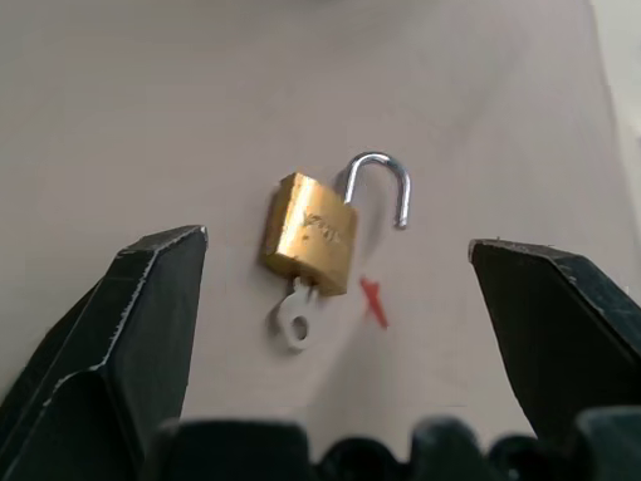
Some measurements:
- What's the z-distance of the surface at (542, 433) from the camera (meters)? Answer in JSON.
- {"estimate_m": 0.079}
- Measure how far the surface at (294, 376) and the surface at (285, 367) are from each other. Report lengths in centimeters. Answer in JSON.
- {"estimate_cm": 0.3}
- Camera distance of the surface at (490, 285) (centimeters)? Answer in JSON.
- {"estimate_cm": 9.8}
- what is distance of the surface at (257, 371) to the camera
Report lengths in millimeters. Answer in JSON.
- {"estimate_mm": 111}
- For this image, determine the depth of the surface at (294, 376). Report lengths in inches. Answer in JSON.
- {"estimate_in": 4.6}
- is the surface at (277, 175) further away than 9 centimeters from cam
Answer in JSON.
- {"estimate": true}
